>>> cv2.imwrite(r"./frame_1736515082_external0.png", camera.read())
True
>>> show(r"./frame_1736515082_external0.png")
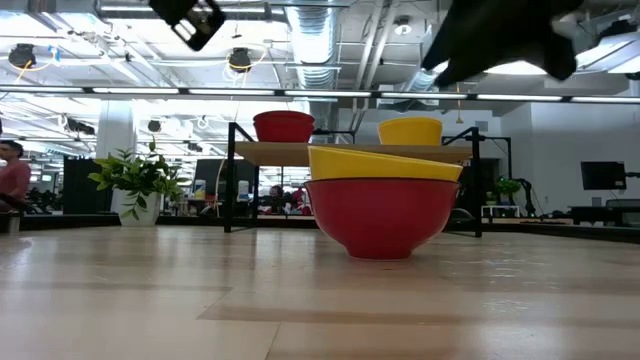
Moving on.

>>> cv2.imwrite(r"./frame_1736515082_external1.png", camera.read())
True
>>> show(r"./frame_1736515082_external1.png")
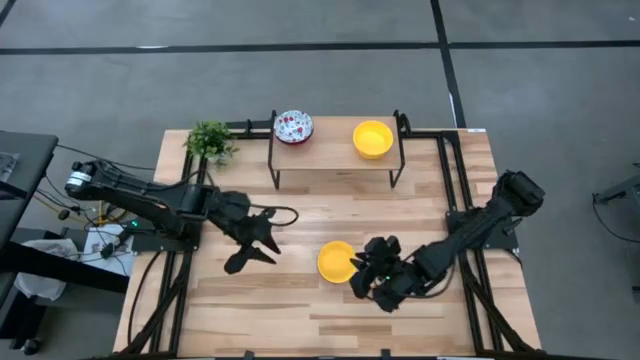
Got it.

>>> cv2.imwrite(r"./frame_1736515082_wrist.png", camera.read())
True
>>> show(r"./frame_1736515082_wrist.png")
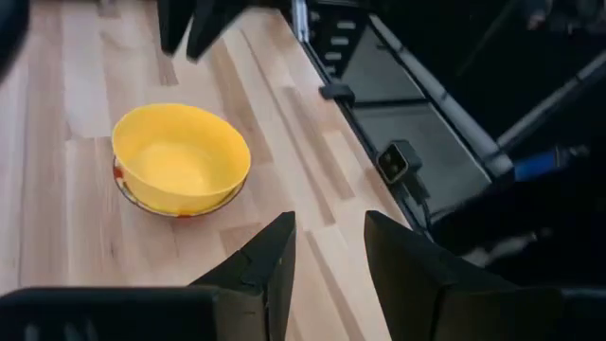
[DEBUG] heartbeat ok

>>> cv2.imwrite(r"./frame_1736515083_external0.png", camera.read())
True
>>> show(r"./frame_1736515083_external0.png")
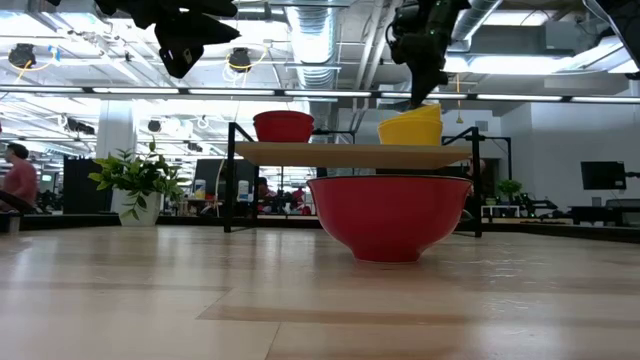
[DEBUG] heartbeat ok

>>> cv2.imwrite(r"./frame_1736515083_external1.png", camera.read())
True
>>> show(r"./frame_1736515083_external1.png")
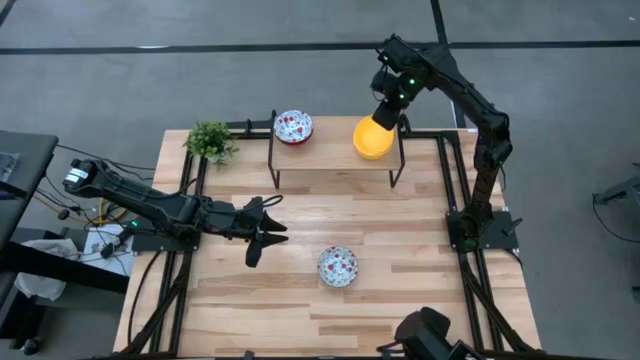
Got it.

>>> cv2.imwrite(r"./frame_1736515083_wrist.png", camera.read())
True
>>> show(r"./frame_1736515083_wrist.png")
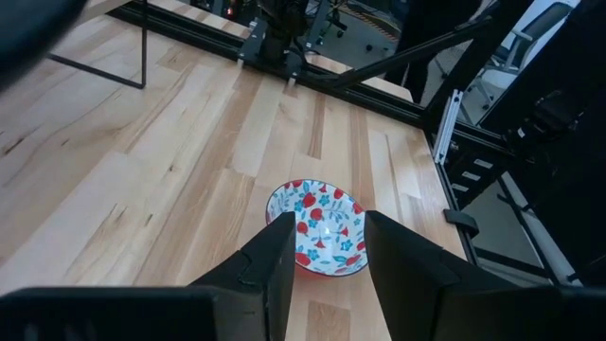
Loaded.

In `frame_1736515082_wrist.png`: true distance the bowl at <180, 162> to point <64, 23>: 311 mm
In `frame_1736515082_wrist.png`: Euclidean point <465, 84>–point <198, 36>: 2235 mm
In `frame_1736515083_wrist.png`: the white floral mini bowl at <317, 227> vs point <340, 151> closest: the white floral mini bowl at <317, 227>
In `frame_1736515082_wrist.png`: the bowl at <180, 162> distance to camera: 321 mm
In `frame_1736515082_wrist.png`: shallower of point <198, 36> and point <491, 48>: point <198, 36>
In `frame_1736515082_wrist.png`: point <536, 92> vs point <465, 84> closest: point <536, 92>
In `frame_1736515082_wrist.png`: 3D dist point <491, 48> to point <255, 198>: 2101 mm
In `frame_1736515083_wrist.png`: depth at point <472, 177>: 735 mm
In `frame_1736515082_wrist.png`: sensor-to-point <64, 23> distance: 430 mm
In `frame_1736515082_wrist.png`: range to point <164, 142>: 316 mm
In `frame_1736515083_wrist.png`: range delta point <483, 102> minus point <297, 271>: 3019 mm
